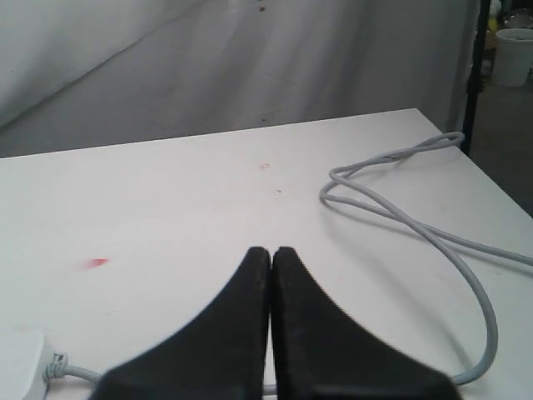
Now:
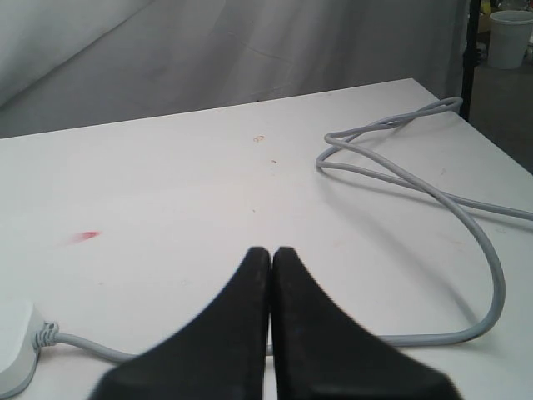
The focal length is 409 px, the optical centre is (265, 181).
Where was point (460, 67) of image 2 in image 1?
[465, 93]
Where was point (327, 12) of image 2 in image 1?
[334, 37]
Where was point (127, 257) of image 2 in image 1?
[135, 287]
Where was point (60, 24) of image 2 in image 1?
[74, 44]
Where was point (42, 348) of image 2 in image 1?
[51, 380]
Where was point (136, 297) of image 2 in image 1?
[142, 329]
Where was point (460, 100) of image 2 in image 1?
[462, 136]
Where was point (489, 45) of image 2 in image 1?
[494, 63]
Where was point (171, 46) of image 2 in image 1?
[180, 66]
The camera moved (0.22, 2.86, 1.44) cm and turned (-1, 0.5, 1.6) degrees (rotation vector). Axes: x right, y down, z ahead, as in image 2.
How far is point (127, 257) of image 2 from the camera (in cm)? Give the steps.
Match in image 1: (135, 287)
Lens distortion: small
Corrected for the turn = (135, 287) rotated by (1, -0.5, -1.6) degrees = (135, 283)
Parallax in y = 283 − 257 = 26 px
Pixels from centre = 283 − 181 = 102 px
Depth = (focal length × move down − pixels from centre × move ahead) / parallax = (409 × 2.86 − 102 × 1.44) / 26 = (1169.74 − 146.88) / 26 = 1022.86 / 26 = 39.3 cm
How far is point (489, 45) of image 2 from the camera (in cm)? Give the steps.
Match in image 1: (494, 63)
Lens distortion: small
Corrected for the turn = (494, 63) rotated by (1, -0.5, -1.6) degrees = (487, 49)
Parallax in y = 49 − 45 = 4 px, too small to triangulate
Depth by eye ≈ 240.4 cm
